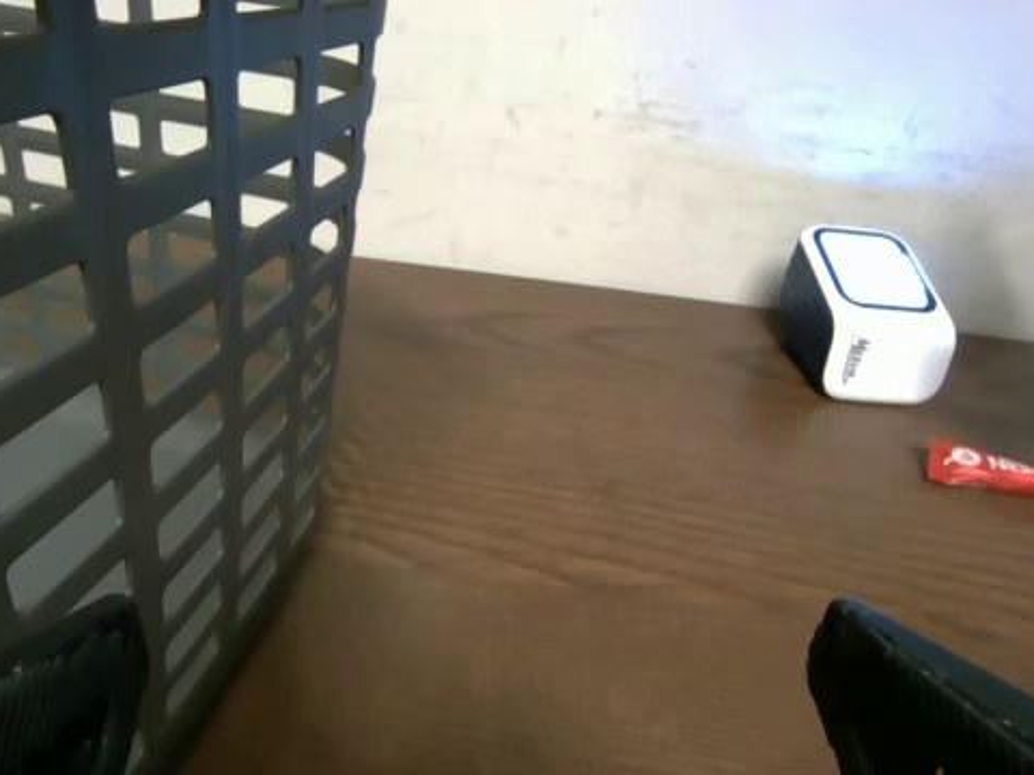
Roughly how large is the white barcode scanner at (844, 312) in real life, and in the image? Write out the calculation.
Actual size ≈ 11.6 cm
Edges: (780, 308), (951, 321)
Size in the image = √((951 − 780)² + (321 − 308)²) = 171 px
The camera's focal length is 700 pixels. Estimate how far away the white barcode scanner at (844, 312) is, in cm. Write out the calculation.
Depth = focal length × actual size ÷ size in the image = 700 × 11.6 ÷ 171 = 47.5 cm
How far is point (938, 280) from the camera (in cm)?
58.3
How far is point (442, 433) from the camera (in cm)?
41.1
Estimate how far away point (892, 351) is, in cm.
45.8
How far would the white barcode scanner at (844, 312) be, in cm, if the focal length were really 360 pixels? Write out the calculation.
Depth = focal length × actual size ÷ size in the image = 360 × 11.6 ÷ 171 = 24.4 cm
